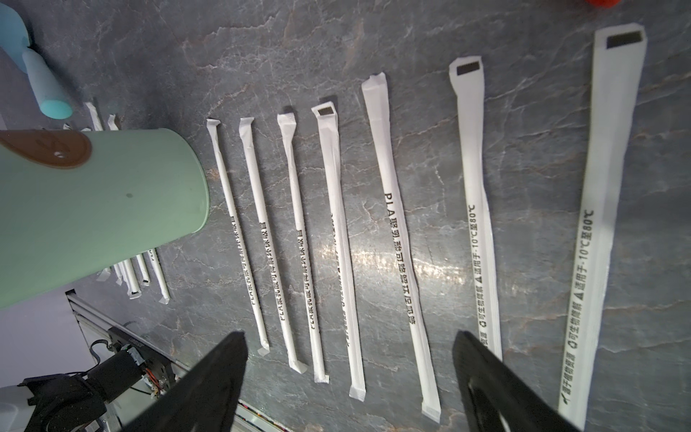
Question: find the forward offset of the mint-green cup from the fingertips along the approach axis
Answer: Approximately 3.2 inches.

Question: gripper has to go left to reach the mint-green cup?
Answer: Yes.

